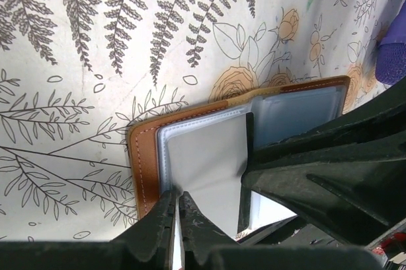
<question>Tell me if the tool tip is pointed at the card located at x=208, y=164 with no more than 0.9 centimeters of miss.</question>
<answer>No</answer>
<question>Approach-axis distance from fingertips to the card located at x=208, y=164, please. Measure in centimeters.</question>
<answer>1.5 centimeters</answer>
